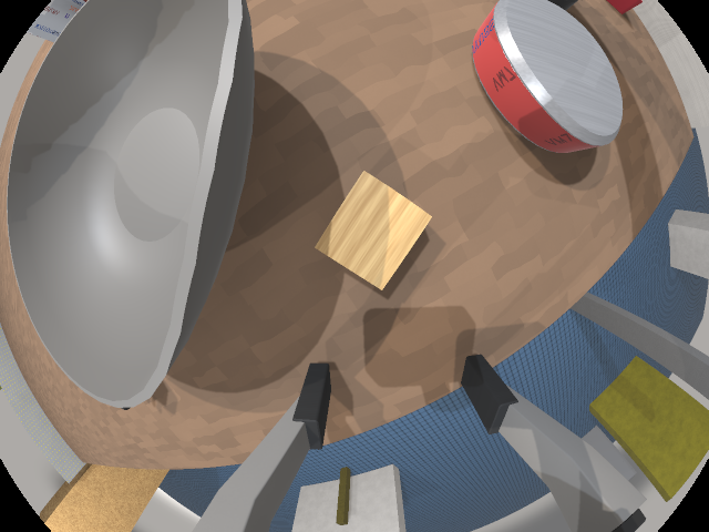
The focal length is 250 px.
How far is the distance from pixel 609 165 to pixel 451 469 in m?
2.073

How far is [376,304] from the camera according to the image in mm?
114

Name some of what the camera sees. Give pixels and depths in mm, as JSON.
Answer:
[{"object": "can", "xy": [542, 82], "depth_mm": 58}, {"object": "bowl", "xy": [130, 184], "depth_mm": 100}, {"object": "block", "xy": [372, 231], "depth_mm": 87}]

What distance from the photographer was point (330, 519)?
1.028m

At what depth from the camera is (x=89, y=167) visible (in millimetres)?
87

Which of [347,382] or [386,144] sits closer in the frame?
[386,144]

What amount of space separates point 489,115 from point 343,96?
6.9 centimetres

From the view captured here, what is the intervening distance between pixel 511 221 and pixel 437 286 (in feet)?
0.163

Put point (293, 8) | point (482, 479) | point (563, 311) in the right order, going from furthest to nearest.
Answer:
point (482, 479) → point (563, 311) → point (293, 8)

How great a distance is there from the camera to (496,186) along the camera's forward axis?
10.1cm

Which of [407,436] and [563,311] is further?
[407,436]

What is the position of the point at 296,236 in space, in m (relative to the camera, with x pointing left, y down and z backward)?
(0.026, -0.013, -0.109)

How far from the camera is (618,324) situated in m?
0.618

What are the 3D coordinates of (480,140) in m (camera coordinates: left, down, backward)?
(-0.058, -0.058, -0.096)

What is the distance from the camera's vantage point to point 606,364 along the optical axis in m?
1.131

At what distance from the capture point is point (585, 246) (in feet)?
0.342

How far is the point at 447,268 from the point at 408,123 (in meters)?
0.068

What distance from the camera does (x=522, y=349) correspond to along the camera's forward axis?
1091mm
